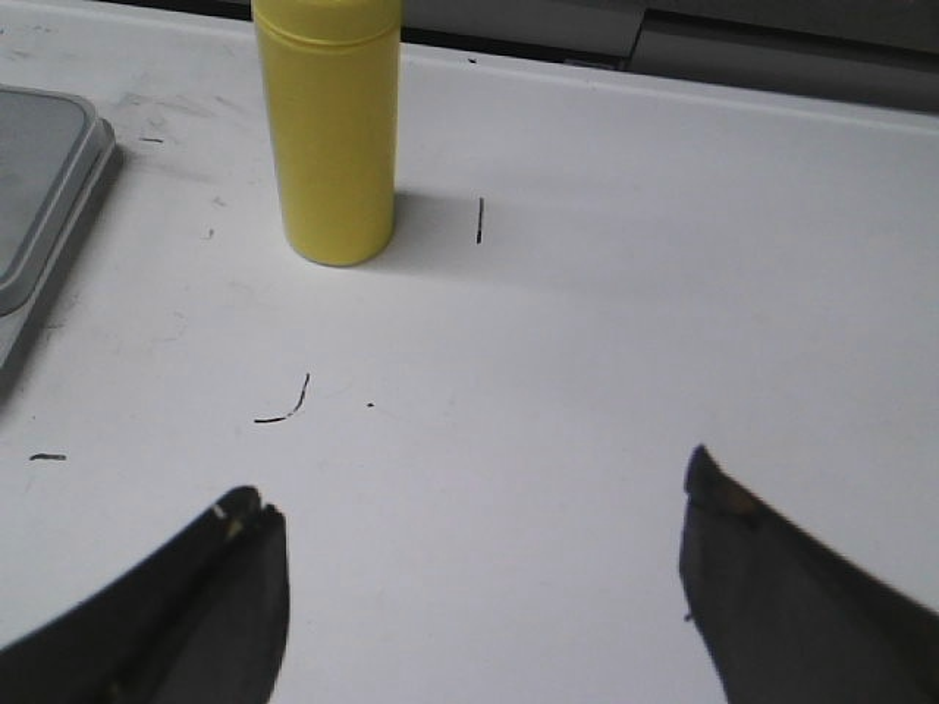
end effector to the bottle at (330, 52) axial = 0.219 m
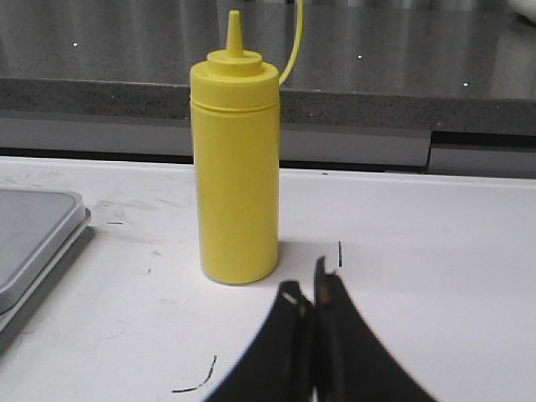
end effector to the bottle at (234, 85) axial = 0.233 m
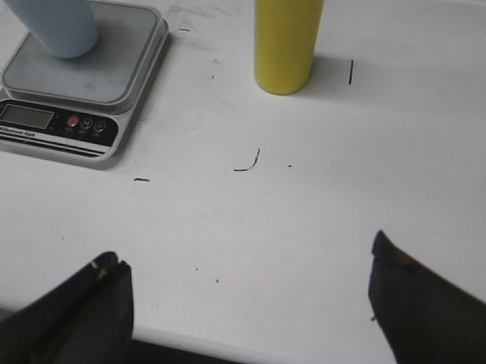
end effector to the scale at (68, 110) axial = 0.285 m
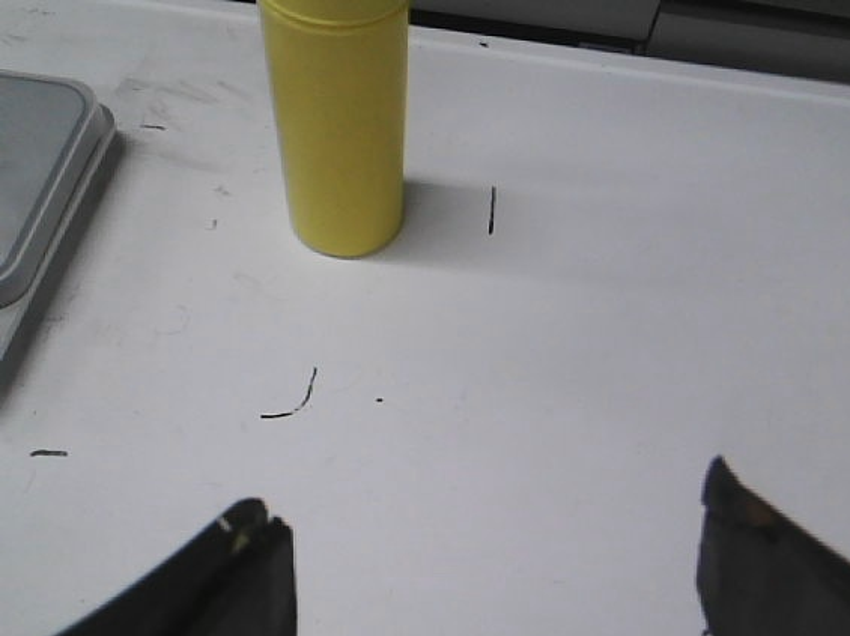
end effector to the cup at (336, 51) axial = 0.224 m
